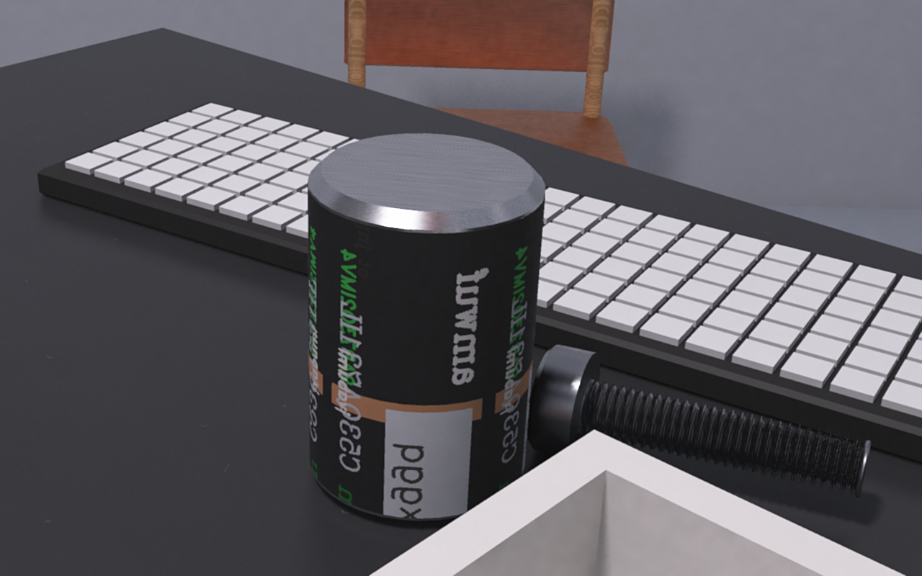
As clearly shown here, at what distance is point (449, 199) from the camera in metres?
0.403

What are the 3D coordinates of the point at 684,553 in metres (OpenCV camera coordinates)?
(0.054, 0.065, 0.332)

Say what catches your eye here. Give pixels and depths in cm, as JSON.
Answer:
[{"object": "bolt", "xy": [676, 425], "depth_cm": 45.8}]

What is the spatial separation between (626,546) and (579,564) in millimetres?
13

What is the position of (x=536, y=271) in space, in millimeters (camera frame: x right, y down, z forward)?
(24, -5, 425)

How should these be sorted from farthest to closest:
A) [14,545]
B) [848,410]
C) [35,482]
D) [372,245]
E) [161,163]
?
[161,163] → [848,410] → [35,482] → [14,545] → [372,245]

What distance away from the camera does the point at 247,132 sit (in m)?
0.713

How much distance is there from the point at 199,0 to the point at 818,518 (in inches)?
101.22

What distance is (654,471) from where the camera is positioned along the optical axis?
0.341 meters

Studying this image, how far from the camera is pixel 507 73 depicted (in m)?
2.941

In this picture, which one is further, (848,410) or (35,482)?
(848,410)

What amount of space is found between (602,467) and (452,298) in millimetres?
83

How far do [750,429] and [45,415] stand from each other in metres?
0.249

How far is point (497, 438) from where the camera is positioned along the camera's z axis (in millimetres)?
435

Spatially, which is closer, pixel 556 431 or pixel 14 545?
pixel 14 545

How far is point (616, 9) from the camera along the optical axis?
2888 mm

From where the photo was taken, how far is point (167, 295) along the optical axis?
0.579 meters

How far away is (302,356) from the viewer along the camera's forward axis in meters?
0.537
